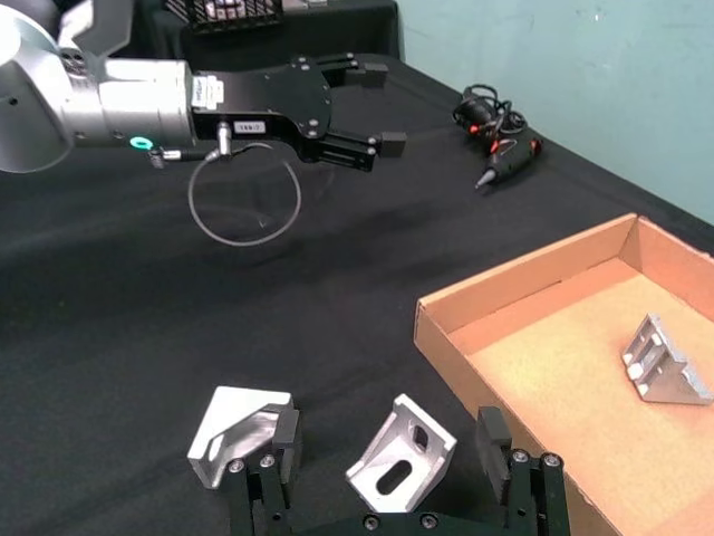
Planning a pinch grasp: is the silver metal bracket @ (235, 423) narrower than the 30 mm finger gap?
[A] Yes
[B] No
B
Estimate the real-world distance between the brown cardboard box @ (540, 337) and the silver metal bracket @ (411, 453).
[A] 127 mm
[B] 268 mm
A
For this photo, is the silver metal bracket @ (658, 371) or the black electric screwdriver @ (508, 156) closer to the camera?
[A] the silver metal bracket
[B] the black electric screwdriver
A
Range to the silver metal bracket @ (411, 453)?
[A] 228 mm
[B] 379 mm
A
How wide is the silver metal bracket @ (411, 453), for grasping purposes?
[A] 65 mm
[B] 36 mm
B
